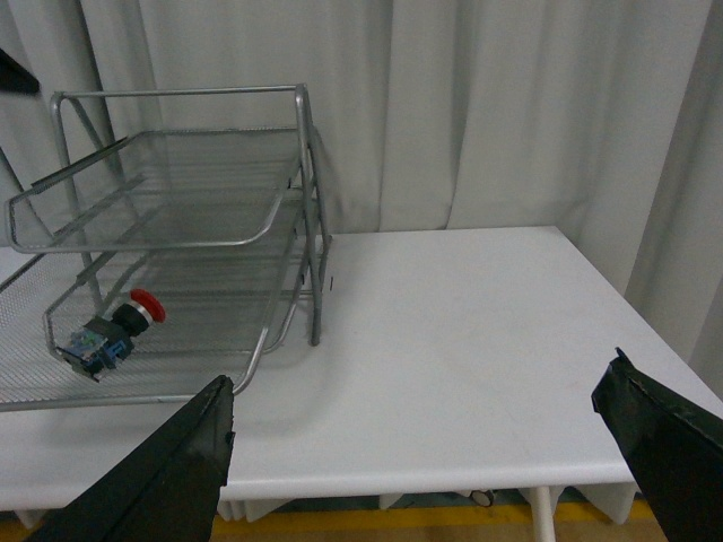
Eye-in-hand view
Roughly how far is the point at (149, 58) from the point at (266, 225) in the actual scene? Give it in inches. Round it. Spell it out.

fifteen inches

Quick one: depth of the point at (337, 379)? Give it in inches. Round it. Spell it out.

nineteen inches

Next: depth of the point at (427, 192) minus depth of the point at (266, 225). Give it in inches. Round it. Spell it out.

thirteen inches

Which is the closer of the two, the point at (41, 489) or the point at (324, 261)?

the point at (41, 489)

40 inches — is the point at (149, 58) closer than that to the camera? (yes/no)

yes

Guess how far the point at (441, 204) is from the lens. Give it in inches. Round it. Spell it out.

twenty-nine inches

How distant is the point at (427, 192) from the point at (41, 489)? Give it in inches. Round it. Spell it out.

twenty-four inches

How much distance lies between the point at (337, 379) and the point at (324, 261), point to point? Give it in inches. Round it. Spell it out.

nine inches

